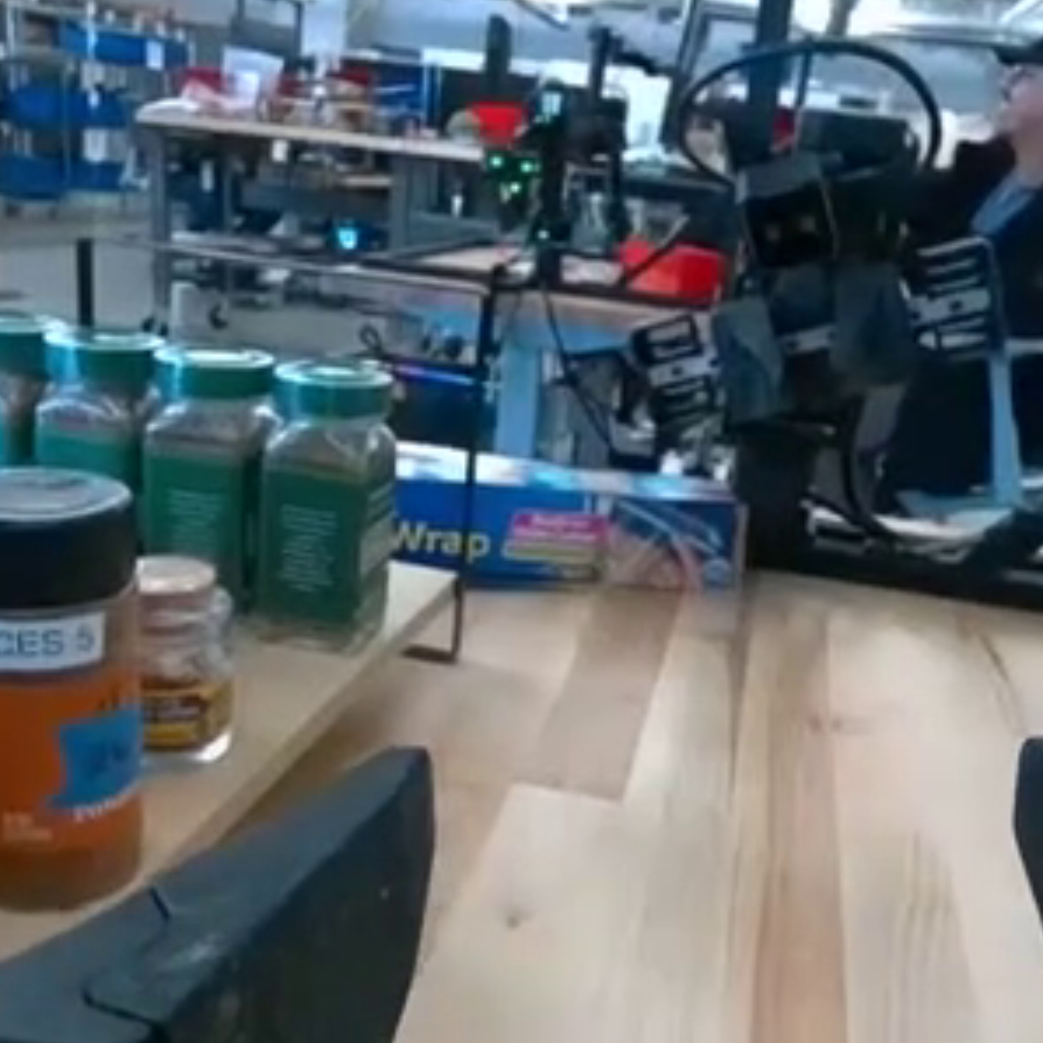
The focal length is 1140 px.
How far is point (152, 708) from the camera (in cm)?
34.9
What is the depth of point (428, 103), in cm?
383.9
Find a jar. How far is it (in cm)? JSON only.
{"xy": [33, 526], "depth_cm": 25.5}
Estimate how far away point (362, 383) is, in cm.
42.6
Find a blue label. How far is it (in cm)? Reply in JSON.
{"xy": [103, 743], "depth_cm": 28.2}
